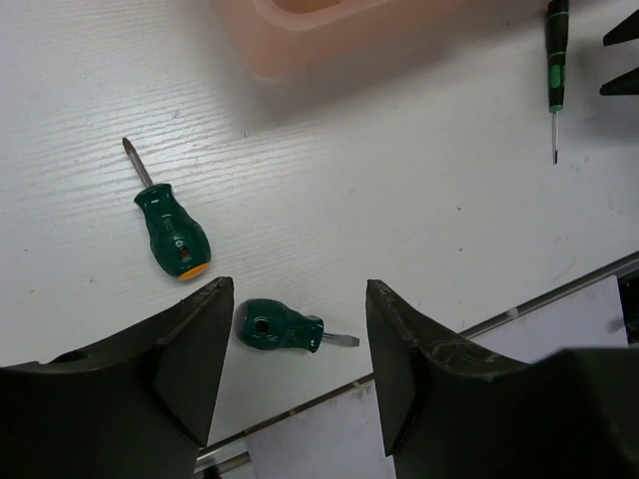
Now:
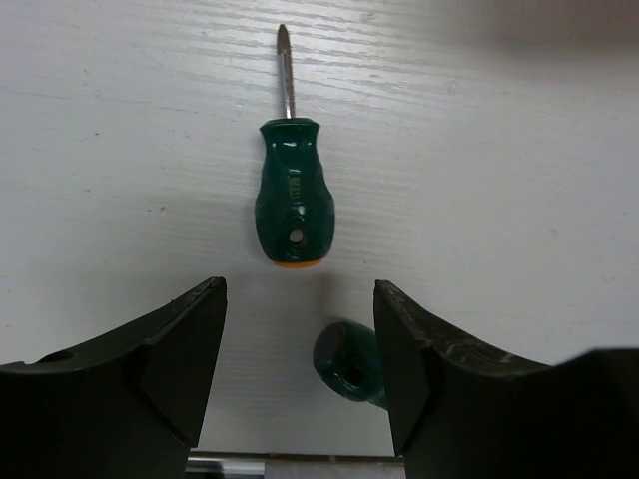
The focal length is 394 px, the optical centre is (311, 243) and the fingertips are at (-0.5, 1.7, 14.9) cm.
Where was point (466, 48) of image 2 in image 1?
[243, 109]
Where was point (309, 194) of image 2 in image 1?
[180, 225]
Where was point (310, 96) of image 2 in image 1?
[160, 172]
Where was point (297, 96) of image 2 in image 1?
[151, 175]
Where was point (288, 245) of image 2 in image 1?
[180, 262]
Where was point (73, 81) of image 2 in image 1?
out of view
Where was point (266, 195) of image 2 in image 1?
[154, 237]
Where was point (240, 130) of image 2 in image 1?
[123, 209]
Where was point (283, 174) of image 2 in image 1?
[158, 219]
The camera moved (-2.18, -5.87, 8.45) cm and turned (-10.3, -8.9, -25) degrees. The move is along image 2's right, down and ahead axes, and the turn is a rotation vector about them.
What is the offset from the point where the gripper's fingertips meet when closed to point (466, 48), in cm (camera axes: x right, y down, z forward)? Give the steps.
In image 1: (243, 109)
Lens distortion: small
With the camera's turn undone = (243, 109) rotated by (10.3, 8.9, 25) degrees = (384, 22)
Shift in x = 384 - 466 = -82 px
Pixels from centre = 384 - 311 = 73 px
Depth = (focal length * move right - pixels from centre * move ahead) / shift = (394 * (-2.18) - 73 * 8.45) / (-82) = (-858.92 - 616.85) / (-82) = -1475.77 / (-82) = 18.0 cm
Right of the camera = (x - centre x) * depth / focal length = (466 - 311) * 18.0 / 394 = 7.1 cm
Down from the camera = (y - centre y) * depth / focal length = (48 - 243) * 18.0 / 394 = -8.9 cm
Offset = (right, down, depth) - fingertips = (7.1, -8.9, 18.0) - (-0.5, 1.7, 14.9) = (7.6, -10.6, 3.1) cm
Is that point where the fingertips would close? no
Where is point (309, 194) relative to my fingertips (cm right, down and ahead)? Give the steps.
In image 1: (180, 225)
Lens distortion: small
With the camera's turn undone = (180, 225) rotated by (10.3, 8.9, 25) degrees = (275, 115)
Shift in y = 115 - 194 = -79 px
Pixels from centre = 115 - 243 = -128 px
Depth = (focal length * move down - pixels from centre * move ahead) / shift = (394 * (-5.87) - (-128) * 8.45) / (-79) = (-2312.78 - (-1081.6)) / (-79) = -1231.18 / (-79) = 15.6 cm
Right of the camera = (x - centre x) * depth / focal length = (309 - 311) * 15.6 / 394 = -0.1 cm
Down from the camera = (y - centre y) * depth / focal length = (194 - 243) * 15.6 / 394 = -1.9 cm
Offset = (right, down, depth) - fingertips = (-0.1, -1.9, 15.6) - (-0.5, 1.7, 14.9) = (0.4, -3.6, 0.7) cm
Is that point where the fingertips would close? no
